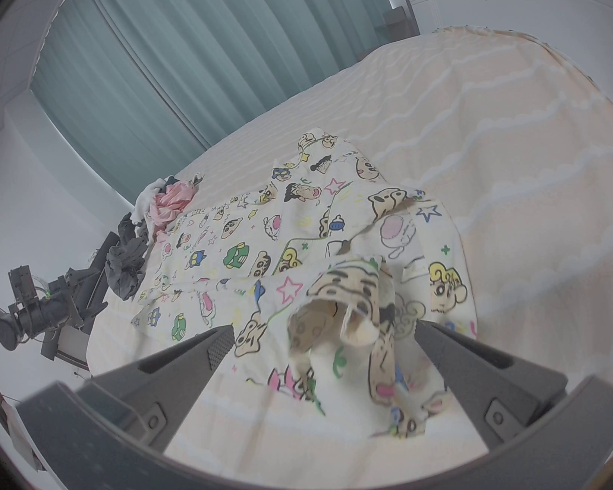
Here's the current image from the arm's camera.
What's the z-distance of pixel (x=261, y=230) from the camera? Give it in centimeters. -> 29.9 centimeters
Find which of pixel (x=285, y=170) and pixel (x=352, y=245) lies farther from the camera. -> pixel (x=285, y=170)
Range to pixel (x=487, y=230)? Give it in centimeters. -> 11.1 centimeters
